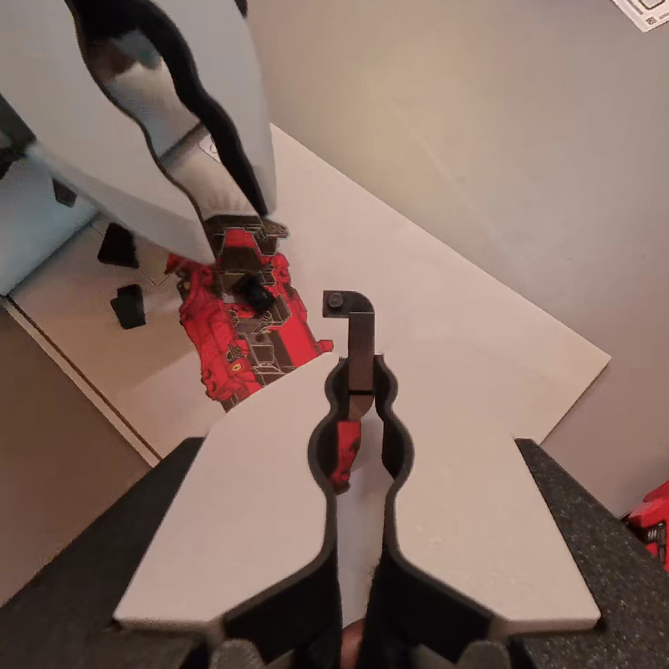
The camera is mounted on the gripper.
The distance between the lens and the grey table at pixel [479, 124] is 19.8cm.
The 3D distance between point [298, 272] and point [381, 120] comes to 7.4cm.
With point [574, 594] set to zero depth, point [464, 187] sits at 12.7cm.
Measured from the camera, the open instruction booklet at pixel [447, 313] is 16.8cm away.
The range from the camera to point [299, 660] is 13.1cm.
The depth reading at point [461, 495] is 7.8cm.
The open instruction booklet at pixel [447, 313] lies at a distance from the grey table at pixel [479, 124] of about 8.2cm.
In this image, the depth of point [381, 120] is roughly 20.8cm.
